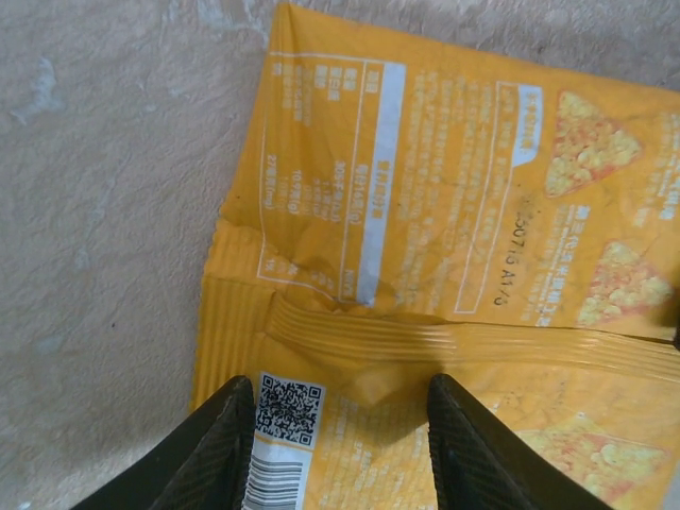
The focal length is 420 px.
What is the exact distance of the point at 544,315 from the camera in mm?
93

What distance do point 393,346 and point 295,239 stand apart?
31mm

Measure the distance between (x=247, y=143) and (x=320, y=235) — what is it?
0.95 inches

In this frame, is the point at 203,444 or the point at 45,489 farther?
the point at 45,489

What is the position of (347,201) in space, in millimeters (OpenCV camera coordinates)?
(2, -10, 82)

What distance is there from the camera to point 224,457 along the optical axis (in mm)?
78

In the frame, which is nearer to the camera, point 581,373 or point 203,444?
point 203,444

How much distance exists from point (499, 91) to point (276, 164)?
0.153 feet

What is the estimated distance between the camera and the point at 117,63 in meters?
0.084

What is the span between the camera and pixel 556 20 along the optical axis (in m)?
0.109

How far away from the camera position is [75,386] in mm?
89

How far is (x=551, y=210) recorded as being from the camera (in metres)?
0.086

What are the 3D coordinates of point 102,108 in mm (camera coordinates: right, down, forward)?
(-48, -30, 85)

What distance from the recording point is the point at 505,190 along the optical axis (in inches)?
3.30

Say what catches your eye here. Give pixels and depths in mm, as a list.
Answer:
- packet (446, 213): 84 mm

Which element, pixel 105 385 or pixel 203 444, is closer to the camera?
pixel 203 444

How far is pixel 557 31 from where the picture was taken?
0.359 feet

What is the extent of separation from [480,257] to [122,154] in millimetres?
78
